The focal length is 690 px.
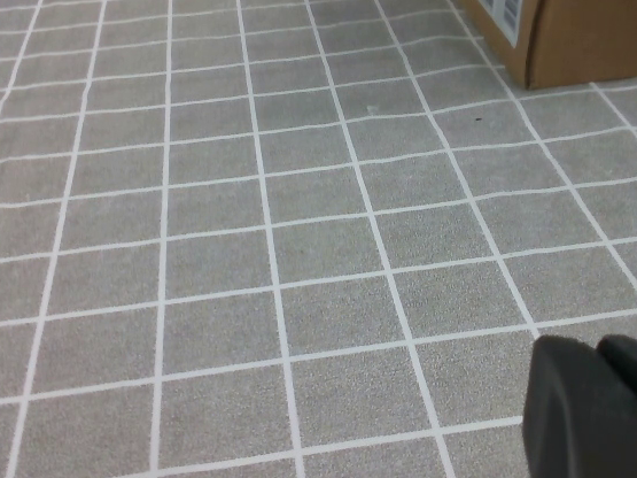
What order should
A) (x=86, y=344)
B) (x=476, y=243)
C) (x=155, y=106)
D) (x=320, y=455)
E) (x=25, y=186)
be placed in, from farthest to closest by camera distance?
(x=155, y=106) > (x=25, y=186) > (x=476, y=243) > (x=86, y=344) > (x=320, y=455)

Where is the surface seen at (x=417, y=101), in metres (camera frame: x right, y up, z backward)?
(0.056, 0.079, -0.400)

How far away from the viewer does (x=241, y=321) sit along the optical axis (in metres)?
0.284

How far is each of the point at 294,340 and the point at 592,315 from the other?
0.389 feet

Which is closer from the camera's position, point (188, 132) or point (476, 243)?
point (476, 243)

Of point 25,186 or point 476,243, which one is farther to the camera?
point 25,186

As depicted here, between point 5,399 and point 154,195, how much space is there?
124 mm

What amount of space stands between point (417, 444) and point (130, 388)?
10.8 centimetres

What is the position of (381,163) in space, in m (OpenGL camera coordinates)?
(0.032, 0.039, -0.358)

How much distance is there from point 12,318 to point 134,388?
0.070 meters

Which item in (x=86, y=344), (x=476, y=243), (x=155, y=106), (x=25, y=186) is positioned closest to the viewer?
(x=86, y=344)

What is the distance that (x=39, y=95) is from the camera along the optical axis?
425 mm

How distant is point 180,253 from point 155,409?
83mm

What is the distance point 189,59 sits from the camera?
451mm

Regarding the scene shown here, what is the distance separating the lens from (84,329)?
0.285 m

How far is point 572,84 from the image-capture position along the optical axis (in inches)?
15.81

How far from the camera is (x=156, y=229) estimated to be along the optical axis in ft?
1.082

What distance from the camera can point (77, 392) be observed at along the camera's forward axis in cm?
26.2

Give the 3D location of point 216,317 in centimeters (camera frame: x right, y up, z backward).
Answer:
(-4.2, -3.2, -28.6)

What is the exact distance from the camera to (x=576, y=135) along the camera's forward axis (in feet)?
1.206

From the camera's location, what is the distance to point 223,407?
254mm

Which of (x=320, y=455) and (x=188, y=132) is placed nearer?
(x=320, y=455)

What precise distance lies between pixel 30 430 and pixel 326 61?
0.282 meters
